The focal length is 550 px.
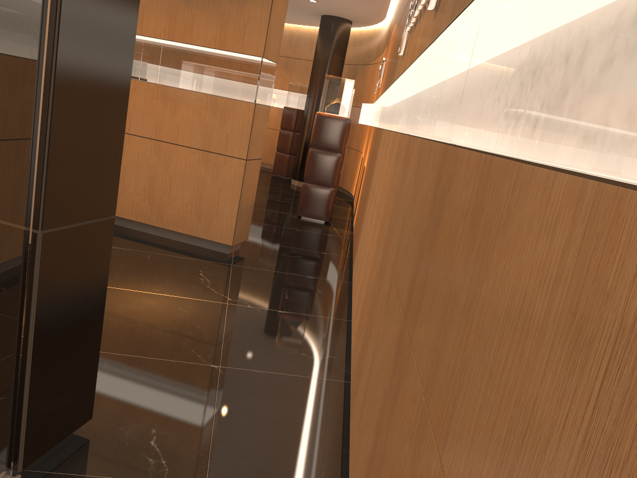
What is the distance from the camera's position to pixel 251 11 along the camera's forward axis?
4845 millimetres

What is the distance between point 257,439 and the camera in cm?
250

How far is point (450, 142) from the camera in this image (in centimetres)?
149

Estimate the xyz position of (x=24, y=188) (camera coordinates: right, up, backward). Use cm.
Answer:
(-89, 15, -166)

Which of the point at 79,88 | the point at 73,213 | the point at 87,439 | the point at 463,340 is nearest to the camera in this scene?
the point at 463,340

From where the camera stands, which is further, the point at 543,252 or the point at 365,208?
the point at 365,208

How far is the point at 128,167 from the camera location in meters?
5.40

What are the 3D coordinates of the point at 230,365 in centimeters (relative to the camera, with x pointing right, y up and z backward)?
(-50, -72, -314)

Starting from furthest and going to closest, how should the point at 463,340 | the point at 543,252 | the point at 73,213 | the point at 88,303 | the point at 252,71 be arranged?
1. the point at 252,71
2. the point at 88,303
3. the point at 73,213
4. the point at 463,340
5. the point at 543,252

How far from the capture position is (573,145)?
2.16ft

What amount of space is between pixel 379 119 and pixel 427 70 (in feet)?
13.1

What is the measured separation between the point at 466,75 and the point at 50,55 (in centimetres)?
120

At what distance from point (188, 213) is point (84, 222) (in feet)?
11.1

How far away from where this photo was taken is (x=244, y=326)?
371 centimetres

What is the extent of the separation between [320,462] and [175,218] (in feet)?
11.4

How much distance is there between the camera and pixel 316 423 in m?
2.72

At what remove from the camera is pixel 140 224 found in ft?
18.2

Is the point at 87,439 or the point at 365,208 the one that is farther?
the point at 365,208

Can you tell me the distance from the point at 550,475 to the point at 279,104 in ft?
42.3

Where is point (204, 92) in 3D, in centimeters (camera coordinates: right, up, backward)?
(-105, 135, -508)

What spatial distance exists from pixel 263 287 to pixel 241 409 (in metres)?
1.91

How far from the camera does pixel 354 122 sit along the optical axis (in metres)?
11.2

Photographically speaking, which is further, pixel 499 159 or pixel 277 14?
pixel 277 14
